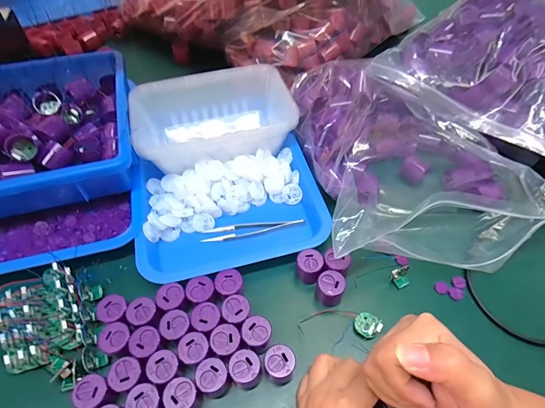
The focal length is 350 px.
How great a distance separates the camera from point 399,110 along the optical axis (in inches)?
18.54

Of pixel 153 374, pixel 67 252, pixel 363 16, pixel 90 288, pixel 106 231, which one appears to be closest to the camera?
pixel 153 374

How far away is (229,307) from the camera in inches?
13.65

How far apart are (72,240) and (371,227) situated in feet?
1.19

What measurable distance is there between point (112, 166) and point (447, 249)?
1.297 feet

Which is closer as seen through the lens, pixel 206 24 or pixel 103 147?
pixel 103 147

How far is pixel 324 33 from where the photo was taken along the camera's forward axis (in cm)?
53.8

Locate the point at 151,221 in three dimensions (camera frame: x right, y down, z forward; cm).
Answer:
(-14.2, 2.1, 41.0)

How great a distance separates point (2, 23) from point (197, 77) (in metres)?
0.40

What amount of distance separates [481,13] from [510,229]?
31.1 cm

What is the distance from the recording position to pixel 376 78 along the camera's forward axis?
456mm

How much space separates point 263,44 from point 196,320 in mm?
418

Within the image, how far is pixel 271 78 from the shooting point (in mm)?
513

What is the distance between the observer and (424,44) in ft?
1.60

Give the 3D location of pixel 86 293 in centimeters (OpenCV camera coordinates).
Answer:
(-19.8, 9.5, 37.3)

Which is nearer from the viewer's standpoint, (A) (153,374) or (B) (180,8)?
(A) (153,374)

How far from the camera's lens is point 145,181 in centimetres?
45.8

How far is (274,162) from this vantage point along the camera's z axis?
0.46 metres

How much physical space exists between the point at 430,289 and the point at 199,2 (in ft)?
1.87

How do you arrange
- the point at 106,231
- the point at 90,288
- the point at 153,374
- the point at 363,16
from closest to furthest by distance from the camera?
the point at 153,374
the point at 90,288
the point at 106,231
the point at 363,16

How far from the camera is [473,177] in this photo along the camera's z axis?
44.8 cm

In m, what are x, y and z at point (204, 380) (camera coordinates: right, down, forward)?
(-0.060, 0.154, 0.306)
